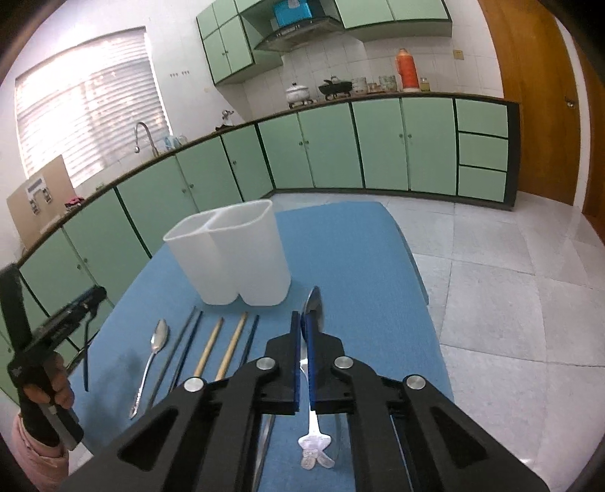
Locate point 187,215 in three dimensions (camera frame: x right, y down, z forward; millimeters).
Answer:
(-833, -303, 1525)

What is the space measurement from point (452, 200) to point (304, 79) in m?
1.807

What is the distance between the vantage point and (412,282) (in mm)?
277

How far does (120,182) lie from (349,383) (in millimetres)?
1611

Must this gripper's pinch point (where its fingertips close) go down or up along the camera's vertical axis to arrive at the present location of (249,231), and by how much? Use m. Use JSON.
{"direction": "up", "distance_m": 0.064}

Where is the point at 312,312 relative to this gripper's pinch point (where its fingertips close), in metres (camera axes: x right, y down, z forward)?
(0.005, -0.005, 0.003)

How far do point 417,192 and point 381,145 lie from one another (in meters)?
0.429

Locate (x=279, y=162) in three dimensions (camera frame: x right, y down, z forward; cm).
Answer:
(-21.7, -89.0, 204.5)

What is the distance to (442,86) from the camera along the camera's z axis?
1.261 meters

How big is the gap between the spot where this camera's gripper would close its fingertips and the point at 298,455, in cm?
13.1

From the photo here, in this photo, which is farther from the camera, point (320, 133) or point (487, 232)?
point (320, 133)

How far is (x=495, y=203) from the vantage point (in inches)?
46.50

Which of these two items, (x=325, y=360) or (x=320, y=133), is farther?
(x=320, y=133)

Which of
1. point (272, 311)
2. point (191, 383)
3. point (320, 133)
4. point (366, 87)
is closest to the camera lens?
point (191, 383)

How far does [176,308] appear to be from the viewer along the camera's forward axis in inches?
13.44

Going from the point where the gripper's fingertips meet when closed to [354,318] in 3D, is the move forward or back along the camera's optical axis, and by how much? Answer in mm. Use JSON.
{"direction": "forward", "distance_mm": 126}

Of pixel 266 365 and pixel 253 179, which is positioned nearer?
pixel 266 365

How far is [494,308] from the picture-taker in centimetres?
68.5

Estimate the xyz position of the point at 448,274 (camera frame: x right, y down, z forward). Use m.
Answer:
(0.666, 0.077, 0.910)

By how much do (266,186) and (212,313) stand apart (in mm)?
2037

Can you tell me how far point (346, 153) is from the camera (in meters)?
1.651

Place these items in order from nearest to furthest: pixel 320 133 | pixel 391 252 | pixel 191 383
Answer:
pixel 191 383, pixel 391 252, pixel 320 133

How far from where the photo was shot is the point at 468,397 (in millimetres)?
479

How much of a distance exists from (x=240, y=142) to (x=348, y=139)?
93.1 cm

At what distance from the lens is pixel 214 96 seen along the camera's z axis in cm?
195.0

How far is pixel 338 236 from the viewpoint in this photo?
402 mm

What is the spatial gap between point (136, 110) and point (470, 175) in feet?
8.877
